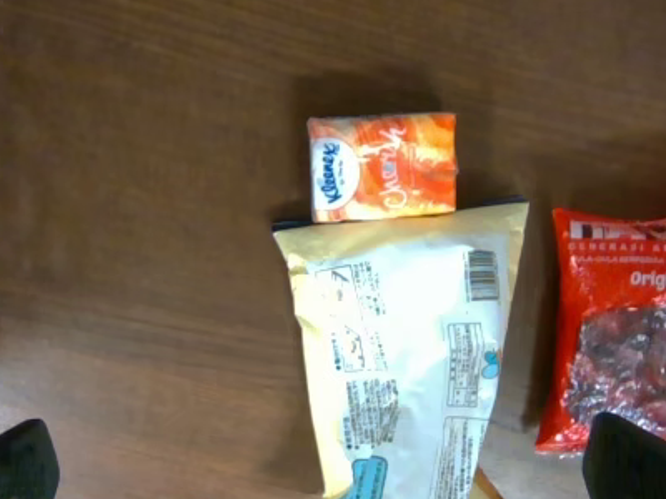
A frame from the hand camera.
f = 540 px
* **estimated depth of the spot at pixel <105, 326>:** 313 millimeters
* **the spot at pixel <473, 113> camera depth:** 297 millimeters
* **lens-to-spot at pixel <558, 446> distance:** 312 millimeters
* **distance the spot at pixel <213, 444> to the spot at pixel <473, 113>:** 246 millimeters
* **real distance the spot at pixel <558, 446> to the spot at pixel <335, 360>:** 143 millimeters
